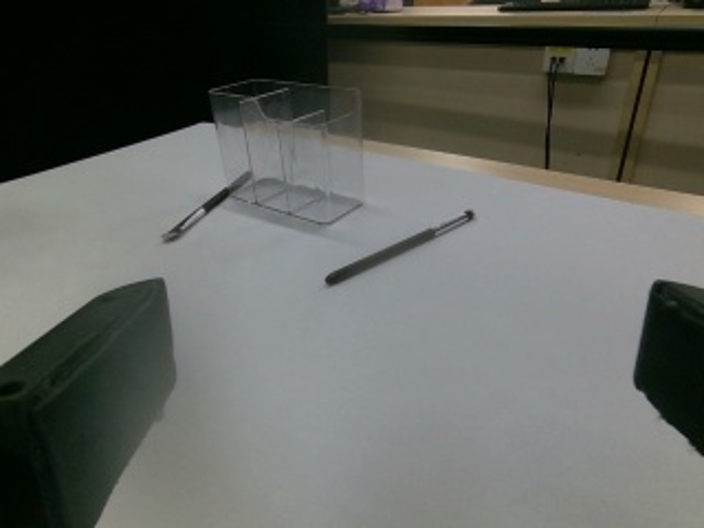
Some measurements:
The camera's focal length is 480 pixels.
Input: how far away is the spot at (104, 471) from the camera in this shot
Round it. Spell it out.
Output: seven centimetres
Input: How far is the spot at (656, 128) to the spot at (687, 168)? Round it. Spell it out.
Output: fourteen centimetres
Input: The spot at (498, 271) — depth? Round it. Spell it out.
Output: thirty-three centimetres
Input: is the spot at (634, 86) further away than 50 centimetres from cam
Write 1 for yes and 0 for no.
Output: 1
Input: Work out how far the spot at (687, 168) is from the camera's viewpoint. Round it. Spell it out.
Output: one hundred thirty centimetres
